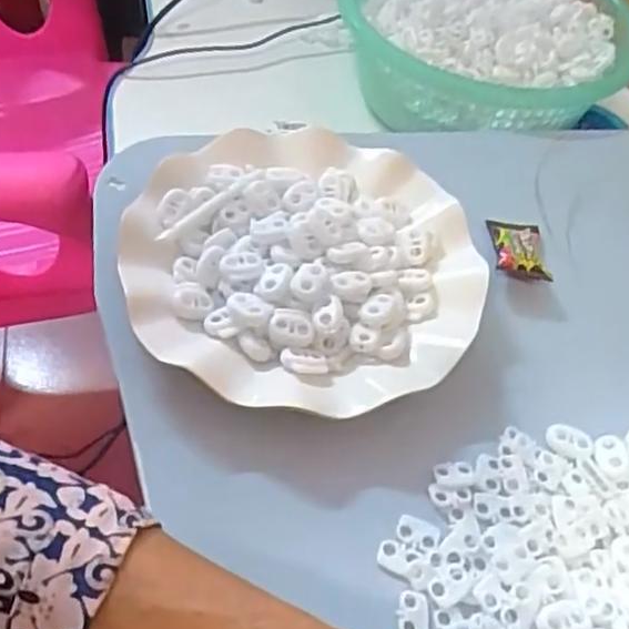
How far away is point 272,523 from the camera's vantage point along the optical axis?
1.043ft

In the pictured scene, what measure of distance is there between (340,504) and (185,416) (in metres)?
0.08

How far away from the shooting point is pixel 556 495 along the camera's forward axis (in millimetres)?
335

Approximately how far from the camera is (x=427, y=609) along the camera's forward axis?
0.983 ft

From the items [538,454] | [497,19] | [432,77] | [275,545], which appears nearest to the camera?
[275,545]

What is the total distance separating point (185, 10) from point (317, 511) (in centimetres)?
52.0

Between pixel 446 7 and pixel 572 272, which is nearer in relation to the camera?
pixel 572 272

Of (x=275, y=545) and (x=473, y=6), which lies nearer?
(x=275, y=545)

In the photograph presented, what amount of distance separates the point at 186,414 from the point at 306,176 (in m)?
0.15

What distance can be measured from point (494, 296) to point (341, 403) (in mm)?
124

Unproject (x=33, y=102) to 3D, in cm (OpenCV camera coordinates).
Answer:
(-39.7, -30.0, 101.5)

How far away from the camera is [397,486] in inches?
12.94

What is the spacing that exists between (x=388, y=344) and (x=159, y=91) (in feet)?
1.31

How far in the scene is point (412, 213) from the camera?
1.336ft

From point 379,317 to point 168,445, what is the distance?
0.12 meters

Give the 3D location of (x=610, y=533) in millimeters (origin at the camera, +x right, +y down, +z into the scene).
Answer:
(127, 93, 323)

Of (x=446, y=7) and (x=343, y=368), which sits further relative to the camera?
(x=446, y=7)

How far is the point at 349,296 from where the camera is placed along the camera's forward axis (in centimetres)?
36.1

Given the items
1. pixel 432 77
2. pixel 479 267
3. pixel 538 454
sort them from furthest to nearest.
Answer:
pixel 432 77 → pixel 479 267 → pixel 538 454

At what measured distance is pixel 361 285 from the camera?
1.194 feet

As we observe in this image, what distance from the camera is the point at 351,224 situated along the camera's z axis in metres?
0.39

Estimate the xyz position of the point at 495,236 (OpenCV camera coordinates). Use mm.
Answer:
(106, -46, 431)

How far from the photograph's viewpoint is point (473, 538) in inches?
12.48
